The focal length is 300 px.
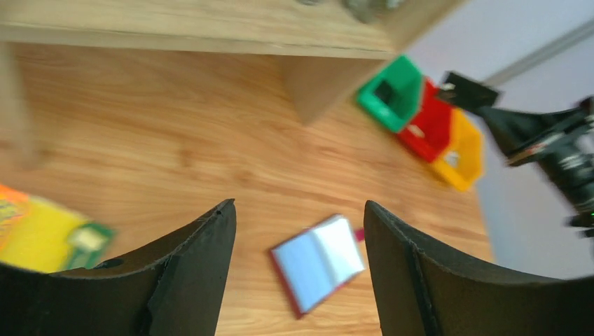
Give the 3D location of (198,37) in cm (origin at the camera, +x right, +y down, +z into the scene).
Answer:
(-7.6, -9.8, 22.0)

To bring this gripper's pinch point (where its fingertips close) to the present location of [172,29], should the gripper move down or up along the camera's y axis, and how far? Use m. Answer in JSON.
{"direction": "up", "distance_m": 0.116}

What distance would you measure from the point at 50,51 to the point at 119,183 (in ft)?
0.586

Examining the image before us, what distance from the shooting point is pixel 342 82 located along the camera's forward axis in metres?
0.459

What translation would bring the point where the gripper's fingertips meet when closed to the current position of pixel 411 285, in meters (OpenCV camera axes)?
(0.032, 0.015, -0.064)

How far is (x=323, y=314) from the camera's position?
44.1 centimetres

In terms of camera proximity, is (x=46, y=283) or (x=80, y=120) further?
(x=80, y=120)

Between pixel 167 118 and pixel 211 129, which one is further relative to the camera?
pixel 211 129

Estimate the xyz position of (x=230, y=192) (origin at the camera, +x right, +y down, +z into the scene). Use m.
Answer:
(-0.101, 0.030, 0.426)

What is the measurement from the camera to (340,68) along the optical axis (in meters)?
0.455

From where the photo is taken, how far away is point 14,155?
0.304m

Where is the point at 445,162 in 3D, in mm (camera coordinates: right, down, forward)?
(335, -21, 704)

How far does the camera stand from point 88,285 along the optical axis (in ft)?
0.149

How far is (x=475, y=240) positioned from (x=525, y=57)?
0.543m

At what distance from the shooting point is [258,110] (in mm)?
505

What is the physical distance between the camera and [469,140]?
79.7 centimetres

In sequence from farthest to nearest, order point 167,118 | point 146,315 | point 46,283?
point 167,118 → point 146,315 → point 46,283

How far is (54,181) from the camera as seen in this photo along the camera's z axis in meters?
0.315

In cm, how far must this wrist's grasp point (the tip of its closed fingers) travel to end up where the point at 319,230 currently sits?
33.6

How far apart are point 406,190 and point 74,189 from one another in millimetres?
580

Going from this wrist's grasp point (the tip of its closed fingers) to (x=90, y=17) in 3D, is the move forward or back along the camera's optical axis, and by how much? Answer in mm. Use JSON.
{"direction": "forward", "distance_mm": 29}

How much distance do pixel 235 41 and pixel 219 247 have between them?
18.2cm

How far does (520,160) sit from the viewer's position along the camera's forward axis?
41.6 centimetres

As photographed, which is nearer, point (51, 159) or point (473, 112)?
point (51, 159)

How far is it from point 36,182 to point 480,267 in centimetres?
39.3

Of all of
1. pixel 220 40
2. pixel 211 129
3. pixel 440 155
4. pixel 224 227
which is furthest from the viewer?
pixel 440 155

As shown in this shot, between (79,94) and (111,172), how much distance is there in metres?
0.104
